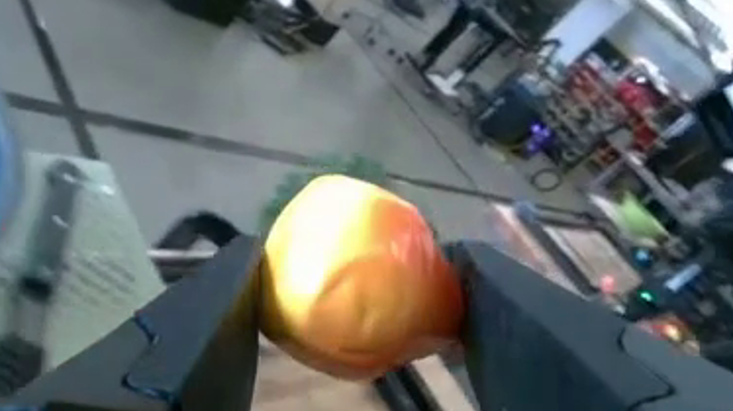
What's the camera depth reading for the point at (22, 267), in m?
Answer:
0.3
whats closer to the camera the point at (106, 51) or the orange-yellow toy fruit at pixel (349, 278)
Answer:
orange-yellow toy fruit at pixel (349, 278)
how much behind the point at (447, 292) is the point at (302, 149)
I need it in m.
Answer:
3.4
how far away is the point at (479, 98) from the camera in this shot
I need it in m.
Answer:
6.2
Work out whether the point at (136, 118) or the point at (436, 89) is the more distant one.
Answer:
point at (436, 89)
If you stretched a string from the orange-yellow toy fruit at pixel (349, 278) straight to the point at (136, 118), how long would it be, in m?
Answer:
2.6
